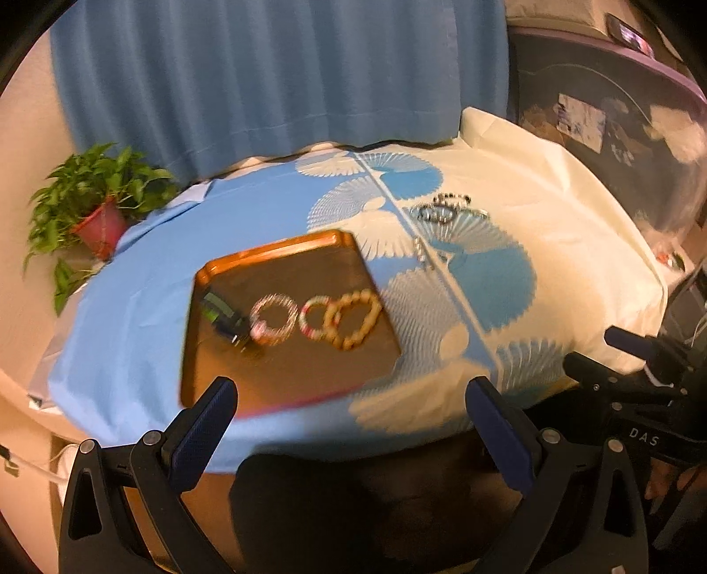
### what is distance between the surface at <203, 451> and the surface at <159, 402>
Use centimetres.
25.8 centimetres.

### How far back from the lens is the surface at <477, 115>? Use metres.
0.567 metres.

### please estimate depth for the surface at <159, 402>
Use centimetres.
24.7 centimetres.

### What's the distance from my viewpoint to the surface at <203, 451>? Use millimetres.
73 millimetres.

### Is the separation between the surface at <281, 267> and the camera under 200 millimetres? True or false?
False.

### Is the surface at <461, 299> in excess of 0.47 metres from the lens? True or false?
False.

